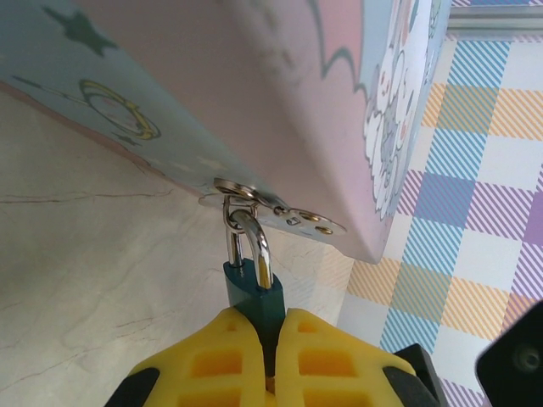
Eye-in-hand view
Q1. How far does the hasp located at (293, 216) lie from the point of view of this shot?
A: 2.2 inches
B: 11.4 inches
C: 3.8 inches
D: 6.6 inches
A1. C

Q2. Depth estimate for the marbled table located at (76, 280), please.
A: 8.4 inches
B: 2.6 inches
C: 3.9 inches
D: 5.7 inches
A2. C

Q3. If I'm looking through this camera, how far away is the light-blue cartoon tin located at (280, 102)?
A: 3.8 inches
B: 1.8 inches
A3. B

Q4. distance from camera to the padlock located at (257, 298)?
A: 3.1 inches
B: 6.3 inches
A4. A

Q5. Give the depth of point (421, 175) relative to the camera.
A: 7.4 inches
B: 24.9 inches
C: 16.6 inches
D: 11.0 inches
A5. B

